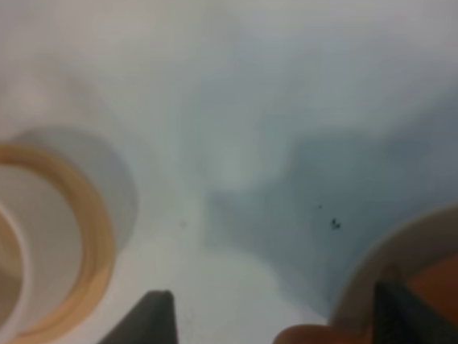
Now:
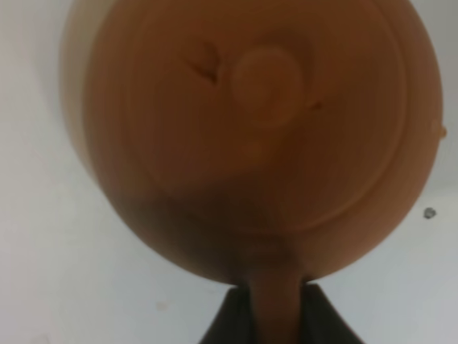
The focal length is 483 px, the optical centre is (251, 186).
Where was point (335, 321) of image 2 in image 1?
on the gripper
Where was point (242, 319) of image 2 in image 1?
on the gripper
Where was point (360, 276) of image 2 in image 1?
out of view
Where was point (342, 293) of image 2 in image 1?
out of view
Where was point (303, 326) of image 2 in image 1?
on the gripper
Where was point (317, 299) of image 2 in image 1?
on the gripper
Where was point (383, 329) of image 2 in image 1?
out of view
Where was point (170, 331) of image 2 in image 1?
out of view
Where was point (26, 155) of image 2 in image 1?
out of view
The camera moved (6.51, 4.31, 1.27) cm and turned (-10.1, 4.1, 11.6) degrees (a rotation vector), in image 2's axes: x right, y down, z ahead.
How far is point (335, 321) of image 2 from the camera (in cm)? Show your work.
In image 1: it moves with the camera, so can't triangulate
Estimated depth ~ 9.6 cm
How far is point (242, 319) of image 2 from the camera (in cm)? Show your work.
In image 1: it moves with the camera, so can't triangulate
Estimated depth ~ 9.8 cm
